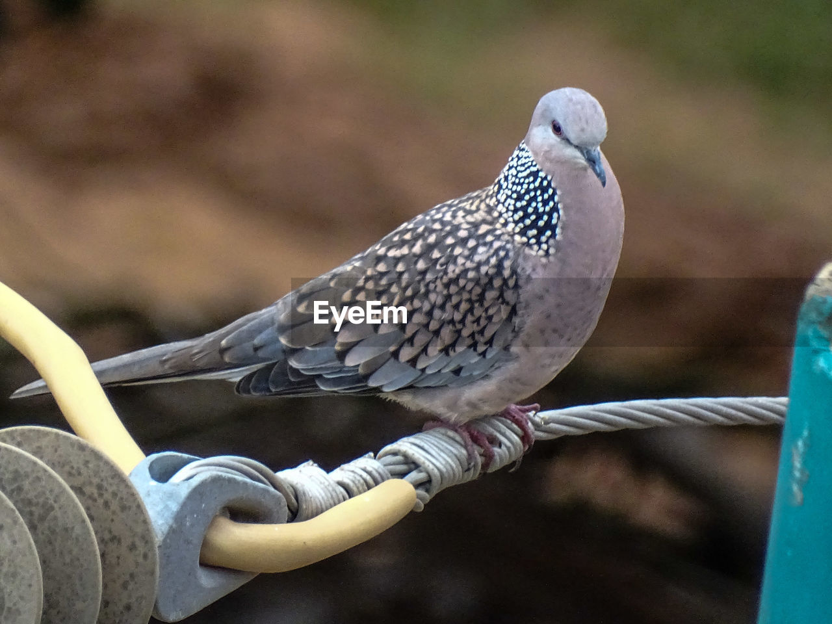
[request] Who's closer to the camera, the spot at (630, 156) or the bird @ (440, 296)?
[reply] The bird @ (440, 296).
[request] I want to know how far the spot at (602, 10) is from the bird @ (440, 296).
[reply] 22.8 centimetres.
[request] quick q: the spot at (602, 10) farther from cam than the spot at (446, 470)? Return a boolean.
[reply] True
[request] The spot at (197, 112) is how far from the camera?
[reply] 68.1 centimetres.
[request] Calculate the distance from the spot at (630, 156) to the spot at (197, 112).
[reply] 23.2 centimetres.
